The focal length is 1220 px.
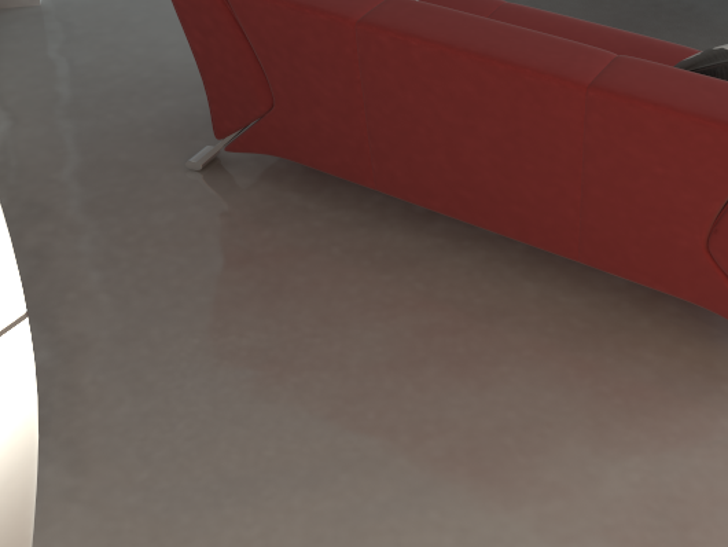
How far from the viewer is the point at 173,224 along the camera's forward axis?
3.51 metres

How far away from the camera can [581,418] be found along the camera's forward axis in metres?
2.95

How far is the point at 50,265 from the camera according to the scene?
11.0 ft

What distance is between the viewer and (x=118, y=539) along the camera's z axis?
104 inches

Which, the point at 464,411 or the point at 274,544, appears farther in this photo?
the point at 464,411

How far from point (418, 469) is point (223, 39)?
1257mm

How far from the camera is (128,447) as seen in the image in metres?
2.86

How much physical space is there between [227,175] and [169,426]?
104 centimetres

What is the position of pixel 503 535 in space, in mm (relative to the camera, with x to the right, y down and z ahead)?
(295, 559, 2687)

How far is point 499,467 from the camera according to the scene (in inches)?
111

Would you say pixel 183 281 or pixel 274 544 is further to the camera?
pixel 183 281

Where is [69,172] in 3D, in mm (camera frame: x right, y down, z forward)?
(-914, -312, 3712)

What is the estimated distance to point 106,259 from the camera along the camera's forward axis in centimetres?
339

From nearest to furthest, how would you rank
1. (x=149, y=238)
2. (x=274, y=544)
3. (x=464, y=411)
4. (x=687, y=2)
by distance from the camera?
(x=274, y=544) < (x=464, y=411) < (x=149, y=238) < (x=687, y=2)

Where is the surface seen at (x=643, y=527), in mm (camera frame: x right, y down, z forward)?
(595, 541, 2711)

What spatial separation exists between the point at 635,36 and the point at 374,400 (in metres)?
1.38

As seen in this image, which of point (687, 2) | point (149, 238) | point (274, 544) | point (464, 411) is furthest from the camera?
point (687, 2)

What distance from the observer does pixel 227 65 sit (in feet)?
10.9

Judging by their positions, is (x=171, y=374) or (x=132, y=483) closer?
(x=132, y=483)

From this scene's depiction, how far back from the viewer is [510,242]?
346 centimetres

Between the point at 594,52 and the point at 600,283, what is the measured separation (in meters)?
0.74

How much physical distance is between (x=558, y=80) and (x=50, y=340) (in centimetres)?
144

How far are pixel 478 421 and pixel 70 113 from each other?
1.84 m
